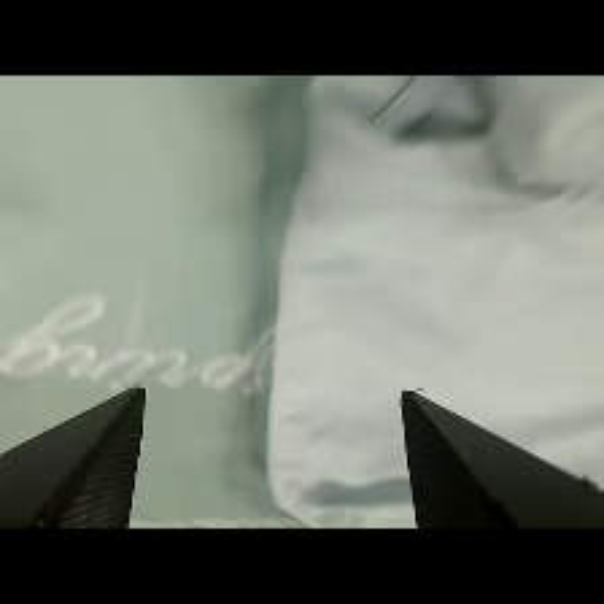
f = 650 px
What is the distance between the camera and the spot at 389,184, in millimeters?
~195 mm
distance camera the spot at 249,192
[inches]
~7.4 in
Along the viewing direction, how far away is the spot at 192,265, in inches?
~8.0 in
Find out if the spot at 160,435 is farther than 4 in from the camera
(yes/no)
yes
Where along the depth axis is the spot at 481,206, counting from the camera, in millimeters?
~209 mm
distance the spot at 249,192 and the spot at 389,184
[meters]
~0.043 m
